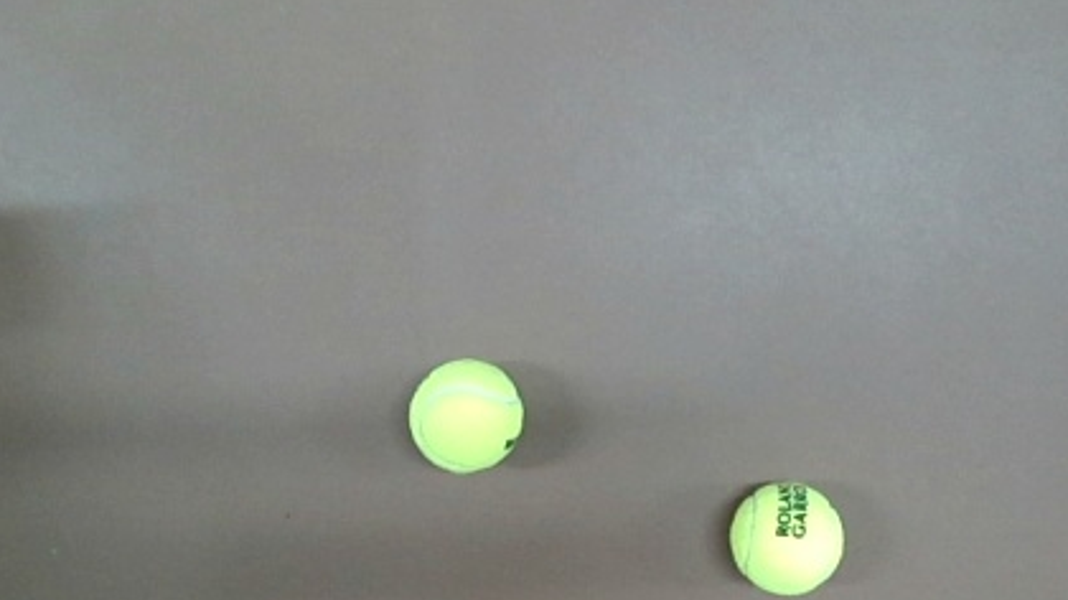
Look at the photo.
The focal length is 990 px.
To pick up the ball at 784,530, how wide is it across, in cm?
approx. 6.7 centimeters
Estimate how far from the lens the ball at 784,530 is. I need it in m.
approx. 0.580 meters
